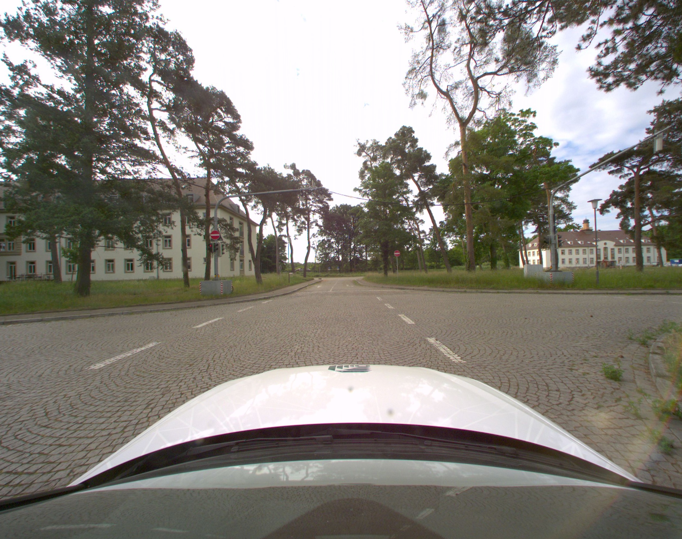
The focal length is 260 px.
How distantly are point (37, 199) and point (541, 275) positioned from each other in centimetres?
2932

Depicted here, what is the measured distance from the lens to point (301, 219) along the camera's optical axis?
52.2 m

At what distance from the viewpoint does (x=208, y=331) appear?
669 centimetres

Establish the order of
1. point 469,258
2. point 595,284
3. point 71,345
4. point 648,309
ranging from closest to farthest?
point 71,345
point 648,309
point 595,284
point 469,258

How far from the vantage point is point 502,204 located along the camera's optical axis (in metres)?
25.1

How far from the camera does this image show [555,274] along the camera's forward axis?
16201mm

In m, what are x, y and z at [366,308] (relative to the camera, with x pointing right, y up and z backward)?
(0.83, -1.58, -10.18)

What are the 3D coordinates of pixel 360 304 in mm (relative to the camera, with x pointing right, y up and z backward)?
(620, -1573, -11111)

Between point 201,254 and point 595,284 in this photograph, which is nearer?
point 595,284

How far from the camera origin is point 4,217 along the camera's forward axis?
39205 mm

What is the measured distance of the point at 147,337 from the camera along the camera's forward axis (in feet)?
20.4

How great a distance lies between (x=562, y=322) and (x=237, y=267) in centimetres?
4647

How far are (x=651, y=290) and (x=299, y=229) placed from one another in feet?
150

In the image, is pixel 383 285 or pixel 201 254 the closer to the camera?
pixel 383 285

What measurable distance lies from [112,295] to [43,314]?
459 cm

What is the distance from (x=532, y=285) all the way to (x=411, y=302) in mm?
10608

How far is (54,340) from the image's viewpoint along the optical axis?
605cm

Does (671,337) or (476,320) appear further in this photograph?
(476,320)

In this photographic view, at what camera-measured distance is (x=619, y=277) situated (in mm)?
15870

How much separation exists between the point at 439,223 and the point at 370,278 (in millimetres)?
11208

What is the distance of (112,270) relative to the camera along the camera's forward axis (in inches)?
1546

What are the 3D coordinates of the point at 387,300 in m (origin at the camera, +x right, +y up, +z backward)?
(2.07, -1.59, -12.66)

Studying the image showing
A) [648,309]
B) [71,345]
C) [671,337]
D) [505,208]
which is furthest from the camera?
[505,208]
